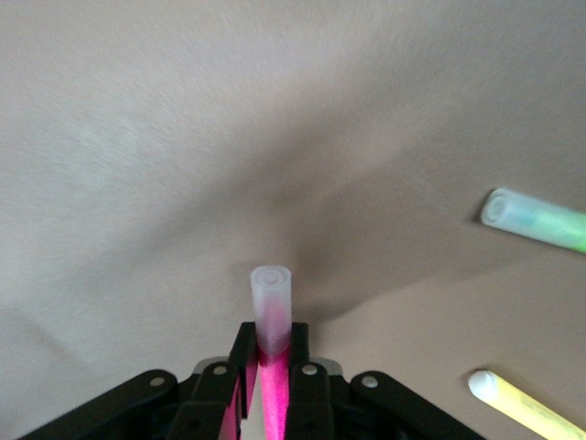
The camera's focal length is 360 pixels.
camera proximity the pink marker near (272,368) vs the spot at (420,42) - The spot at (420,42).
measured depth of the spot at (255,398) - 210 mm.
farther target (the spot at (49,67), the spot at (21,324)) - The spot at (21,324).
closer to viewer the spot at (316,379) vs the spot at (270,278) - The spot at (316,379).
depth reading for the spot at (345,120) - 134 mm.
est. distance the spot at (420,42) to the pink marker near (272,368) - 139 mm.
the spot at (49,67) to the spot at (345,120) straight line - 111 mm.
